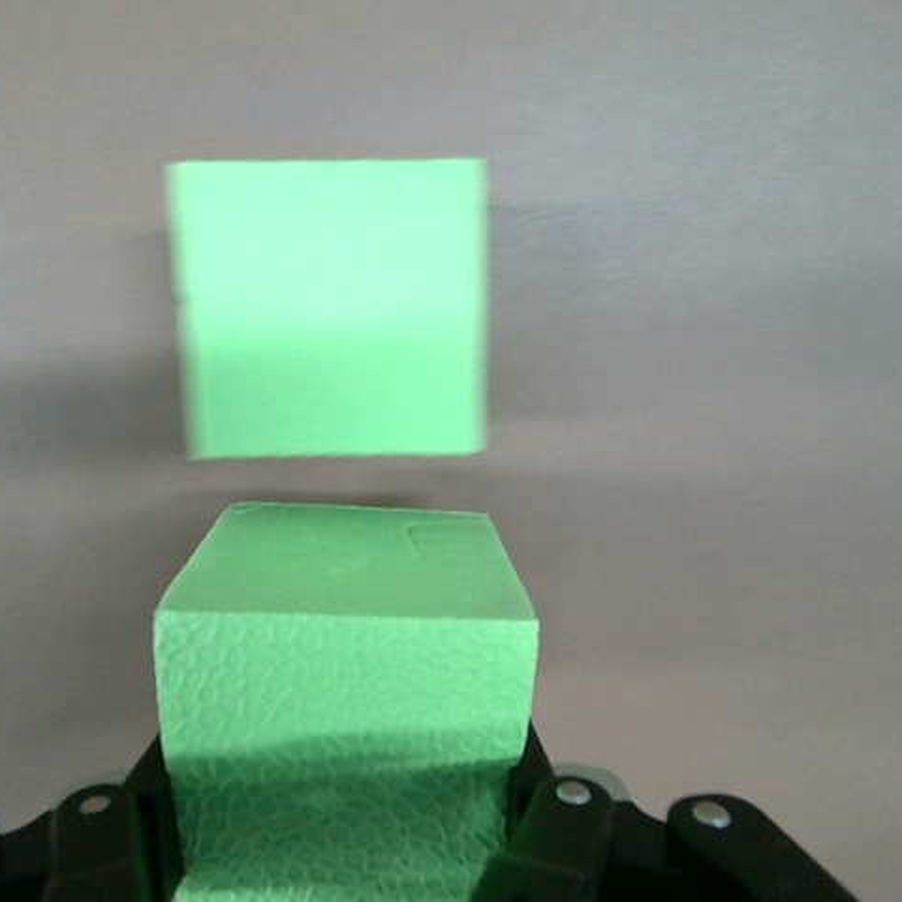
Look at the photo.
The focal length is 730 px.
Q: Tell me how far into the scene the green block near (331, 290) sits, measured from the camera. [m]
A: 0.147 metres
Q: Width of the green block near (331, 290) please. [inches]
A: 2.4 inches
